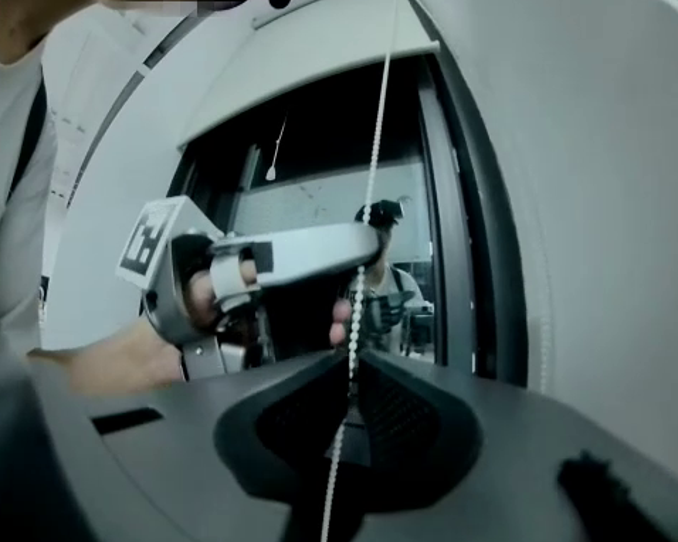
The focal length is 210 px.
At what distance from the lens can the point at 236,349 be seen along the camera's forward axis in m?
0.127

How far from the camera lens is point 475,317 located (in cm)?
23.1

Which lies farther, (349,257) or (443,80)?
(443,80)

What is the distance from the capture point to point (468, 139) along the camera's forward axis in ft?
0.746

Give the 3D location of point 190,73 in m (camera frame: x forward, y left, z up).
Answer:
(0.479, 0.540, 0.662)

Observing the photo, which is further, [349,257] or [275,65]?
[275,65]

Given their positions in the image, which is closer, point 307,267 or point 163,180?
point 307,267

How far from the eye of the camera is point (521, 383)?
0.167m

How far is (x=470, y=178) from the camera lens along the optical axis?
0.772ft

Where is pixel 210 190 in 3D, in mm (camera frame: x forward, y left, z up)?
(613, 422, 248)

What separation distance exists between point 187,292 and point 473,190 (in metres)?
0.311

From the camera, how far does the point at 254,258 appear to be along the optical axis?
0.115 meters

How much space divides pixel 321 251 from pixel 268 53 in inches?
32.18

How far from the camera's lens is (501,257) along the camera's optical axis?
19.6cm

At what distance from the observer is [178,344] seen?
123 mm

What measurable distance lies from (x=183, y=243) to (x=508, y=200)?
0.309 m

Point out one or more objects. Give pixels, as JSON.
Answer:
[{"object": "chain", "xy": [376, 135]}]

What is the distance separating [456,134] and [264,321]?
1.173 feet
